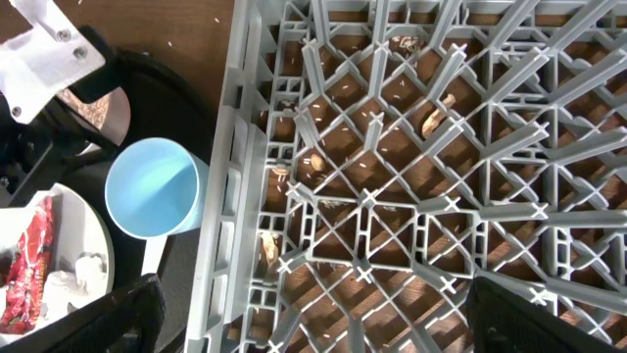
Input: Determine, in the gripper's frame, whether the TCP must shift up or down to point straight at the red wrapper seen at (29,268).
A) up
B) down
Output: B
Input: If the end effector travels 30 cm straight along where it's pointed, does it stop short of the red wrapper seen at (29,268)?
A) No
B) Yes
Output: A
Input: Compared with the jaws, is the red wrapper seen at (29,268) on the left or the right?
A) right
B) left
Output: B
